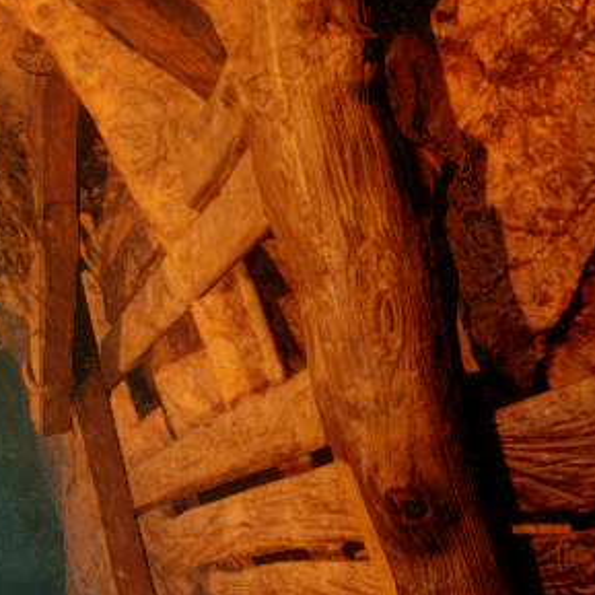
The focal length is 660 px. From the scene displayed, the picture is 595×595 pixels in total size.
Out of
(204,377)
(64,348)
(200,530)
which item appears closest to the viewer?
(200,530)

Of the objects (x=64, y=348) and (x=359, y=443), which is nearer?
(x=359, y=443)

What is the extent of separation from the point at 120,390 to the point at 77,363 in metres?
0.88

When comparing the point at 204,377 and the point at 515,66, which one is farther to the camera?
the point at 204,377

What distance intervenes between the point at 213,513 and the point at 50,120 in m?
1.71

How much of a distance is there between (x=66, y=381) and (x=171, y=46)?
1804mm

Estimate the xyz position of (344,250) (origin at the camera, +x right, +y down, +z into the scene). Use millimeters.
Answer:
(101, -85, 1389)

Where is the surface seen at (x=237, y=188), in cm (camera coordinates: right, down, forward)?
(-18, -33, 229)

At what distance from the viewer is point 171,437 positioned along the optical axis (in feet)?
13.0

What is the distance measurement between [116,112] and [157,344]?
1159 mm

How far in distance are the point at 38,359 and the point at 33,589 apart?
7.82 meters

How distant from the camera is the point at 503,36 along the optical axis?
1606mm

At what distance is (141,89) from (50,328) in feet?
4.22

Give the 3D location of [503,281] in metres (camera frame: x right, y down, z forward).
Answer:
(0.53, -0.03, 1.68)

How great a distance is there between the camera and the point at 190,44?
8.14ft

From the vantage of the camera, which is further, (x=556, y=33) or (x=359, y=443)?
(x=556, y=33)

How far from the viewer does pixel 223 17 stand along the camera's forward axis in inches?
99.9

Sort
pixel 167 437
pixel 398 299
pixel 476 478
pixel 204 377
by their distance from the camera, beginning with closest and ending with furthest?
1. pixel 476 478
2. pixel 398 299
3. pixel 204 377
4. pixel 167 437

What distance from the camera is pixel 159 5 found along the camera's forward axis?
8.11 ft

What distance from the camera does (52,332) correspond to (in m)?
3.36

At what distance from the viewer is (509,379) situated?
1726 millimetres

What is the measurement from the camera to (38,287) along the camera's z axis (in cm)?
317

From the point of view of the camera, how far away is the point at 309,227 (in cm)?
145
